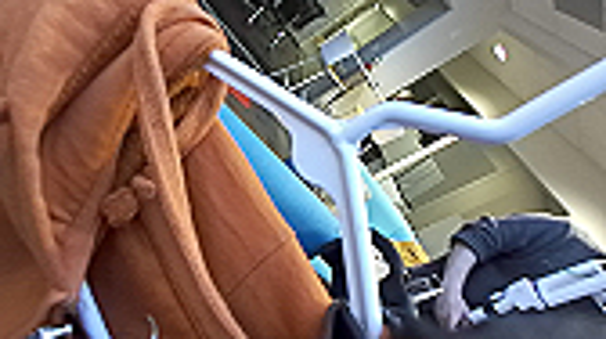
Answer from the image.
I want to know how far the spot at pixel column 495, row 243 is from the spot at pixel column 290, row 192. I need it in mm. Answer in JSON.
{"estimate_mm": 629}
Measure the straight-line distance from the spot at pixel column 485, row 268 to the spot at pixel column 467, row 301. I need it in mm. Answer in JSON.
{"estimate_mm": 112}
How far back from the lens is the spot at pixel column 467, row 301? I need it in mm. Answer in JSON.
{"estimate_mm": 939}
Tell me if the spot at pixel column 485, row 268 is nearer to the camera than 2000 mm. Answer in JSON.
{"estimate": true}
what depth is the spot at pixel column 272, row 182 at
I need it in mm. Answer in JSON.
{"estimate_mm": 840}
